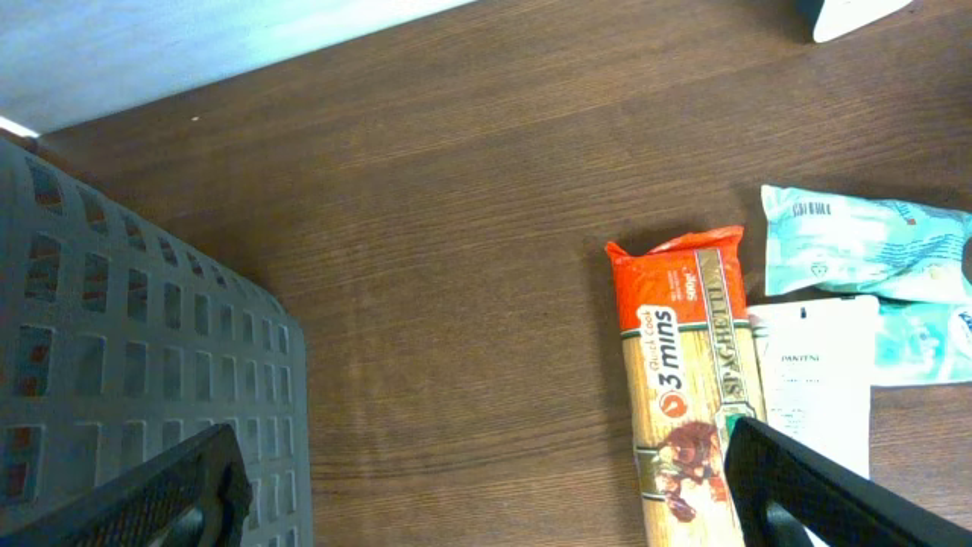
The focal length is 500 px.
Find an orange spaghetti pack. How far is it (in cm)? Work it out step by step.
Position in the image: (687, 335)
Edges: (632, 401), (760, 383)
Span in the image = √((760 − 632)² + (401 − 383)²) = 129 px
Real span ≈ 8.1 cm
Depth = focal length × real span ÷ span in the image = 500 × 8.1 ÷ 129 = 31.4 cm
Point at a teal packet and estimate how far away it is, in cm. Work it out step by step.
Position in the image: (878, 248)
Edges: (865, 292), (869, 200)
Span in the image = √((869 − 865)² + (292 − 200)²) = 92 px
Real span ≈ 6.3 cm
Depth = focal length × real span ÷ span in the image = 500 × 6.3 ÷ 92 = 34.2 cm
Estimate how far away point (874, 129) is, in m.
0.368
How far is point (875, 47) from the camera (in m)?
0.384
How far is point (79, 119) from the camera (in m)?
0.546
